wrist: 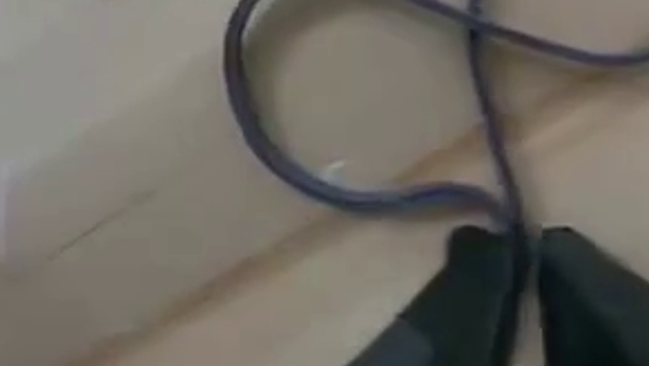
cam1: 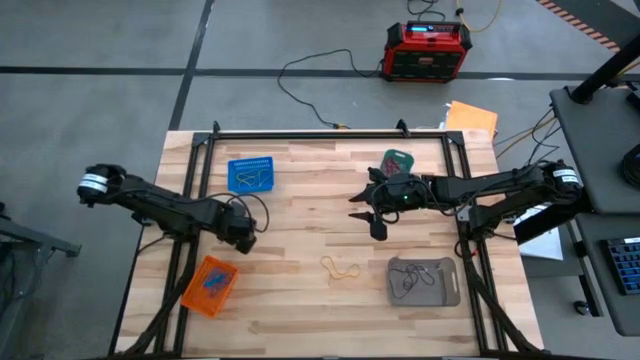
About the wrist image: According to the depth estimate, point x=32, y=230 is 125 mm from the camera.
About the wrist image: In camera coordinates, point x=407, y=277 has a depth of 112 mm.
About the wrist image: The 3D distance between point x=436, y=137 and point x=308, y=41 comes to 23 mm.
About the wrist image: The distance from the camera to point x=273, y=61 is 106 mm.
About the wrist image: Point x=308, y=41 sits 103 mm from the camera.
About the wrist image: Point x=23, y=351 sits 133 mm from the camera.
